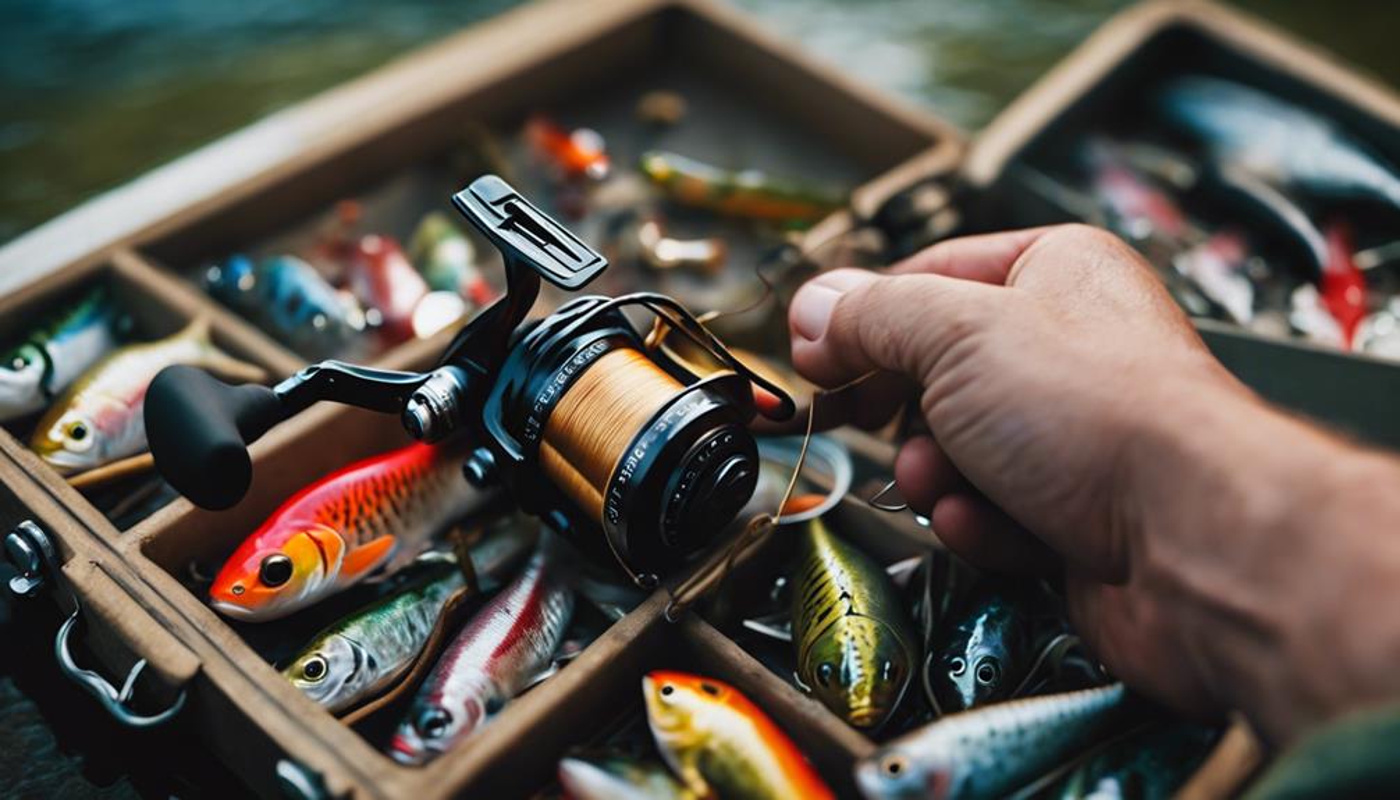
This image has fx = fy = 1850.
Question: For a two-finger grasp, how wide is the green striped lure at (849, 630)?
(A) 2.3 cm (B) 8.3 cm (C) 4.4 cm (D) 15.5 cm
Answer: (A)

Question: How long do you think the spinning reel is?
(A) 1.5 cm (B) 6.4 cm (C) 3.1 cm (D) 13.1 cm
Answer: (D)

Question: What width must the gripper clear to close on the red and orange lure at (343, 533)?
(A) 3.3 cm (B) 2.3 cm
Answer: (B)

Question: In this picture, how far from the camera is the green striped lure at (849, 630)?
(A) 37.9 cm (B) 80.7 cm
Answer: (A)

